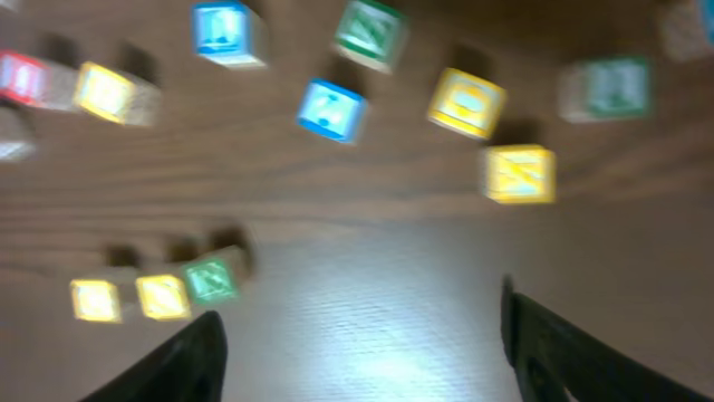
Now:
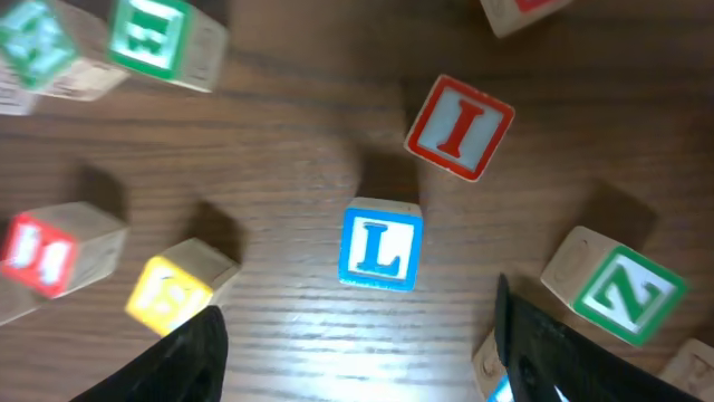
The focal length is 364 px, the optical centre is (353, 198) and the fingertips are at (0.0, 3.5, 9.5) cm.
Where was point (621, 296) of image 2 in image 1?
[366, 28]
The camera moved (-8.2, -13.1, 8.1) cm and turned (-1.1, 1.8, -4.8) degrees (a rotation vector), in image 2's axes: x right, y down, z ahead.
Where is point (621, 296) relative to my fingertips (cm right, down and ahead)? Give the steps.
In image 1: (366, 28)
Lens distortion: small
Corrected for the turn = (366, 28) rotated by (1.1, -1.8, 4.8) degrees = (369, 21)
Parallax in y = 21 - 296 = -275 px
Pixels from centre = 21 - 198 = -177 px
Depth = (focal length × move down - pixels from centre × move ahead) / parallax = (364 × (-13.1) - (-177) × 8.1) / (-275) = (-4768.4 - (-1433.7)) / (-275) = -3334.7 / (-275) = 12.1 cm
Right of the camera ≈ 9.1 cm
Down from the camera ≈ 3.3 cm
From the fingertips = (right, down, depth) - fingertips = (9.1, 3.3, 12.1) - (0.0, 3.5, 9.5) = (9.1, -0.2, 2.6) cm
Between the fingers? no
